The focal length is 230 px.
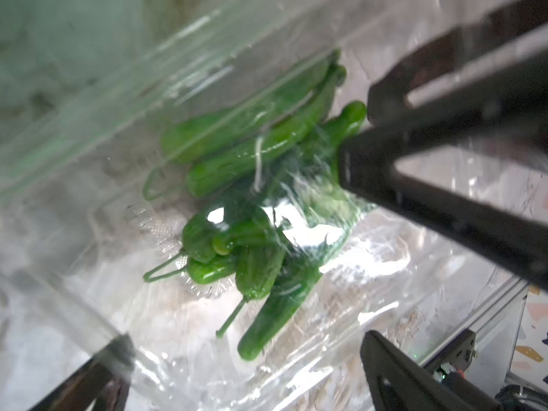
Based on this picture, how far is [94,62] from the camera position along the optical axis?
0.10 m

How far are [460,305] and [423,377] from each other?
0.37 m

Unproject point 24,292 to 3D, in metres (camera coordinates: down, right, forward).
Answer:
(0.039, -0.120, 0.097)

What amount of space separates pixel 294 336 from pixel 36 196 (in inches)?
7.61

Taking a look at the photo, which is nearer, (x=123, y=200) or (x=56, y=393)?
(x=56, y=393)

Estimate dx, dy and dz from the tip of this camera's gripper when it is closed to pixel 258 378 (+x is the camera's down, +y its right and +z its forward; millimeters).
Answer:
(78, -3, 90)

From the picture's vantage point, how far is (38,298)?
10.1cm

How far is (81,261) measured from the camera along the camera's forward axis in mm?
107

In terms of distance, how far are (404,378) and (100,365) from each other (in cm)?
9.5

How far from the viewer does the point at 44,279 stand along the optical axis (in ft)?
0.33

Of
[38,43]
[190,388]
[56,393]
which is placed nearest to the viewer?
[56,393]

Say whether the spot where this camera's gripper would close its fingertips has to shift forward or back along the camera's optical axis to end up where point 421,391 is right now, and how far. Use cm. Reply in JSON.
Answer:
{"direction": "back", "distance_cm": 2.7}

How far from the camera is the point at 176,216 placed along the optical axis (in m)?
0.13

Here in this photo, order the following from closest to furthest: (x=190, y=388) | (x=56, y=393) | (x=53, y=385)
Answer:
(x=56, y=393) → (x=53, y=385) → (x=190, y=388)

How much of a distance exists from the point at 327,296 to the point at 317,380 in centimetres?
8.4

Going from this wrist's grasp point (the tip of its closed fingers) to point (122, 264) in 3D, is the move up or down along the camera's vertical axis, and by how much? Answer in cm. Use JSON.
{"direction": "up", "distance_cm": 2.3}

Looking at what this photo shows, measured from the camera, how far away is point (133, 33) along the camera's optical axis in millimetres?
104

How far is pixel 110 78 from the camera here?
0.335ft

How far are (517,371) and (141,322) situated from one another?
76.8 centimetres

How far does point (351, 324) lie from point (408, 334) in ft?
0.37

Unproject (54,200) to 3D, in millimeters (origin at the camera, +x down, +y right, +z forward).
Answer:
(-2, -104, 98)

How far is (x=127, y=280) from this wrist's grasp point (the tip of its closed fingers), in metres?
0.08

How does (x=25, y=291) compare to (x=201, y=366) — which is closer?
(x=25, y=291)

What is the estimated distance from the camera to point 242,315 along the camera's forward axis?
16.4 centimetres

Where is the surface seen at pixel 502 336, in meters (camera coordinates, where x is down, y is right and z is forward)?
(0.227, 0.417, 0.466)

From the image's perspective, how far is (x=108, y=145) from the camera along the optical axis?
0.11m
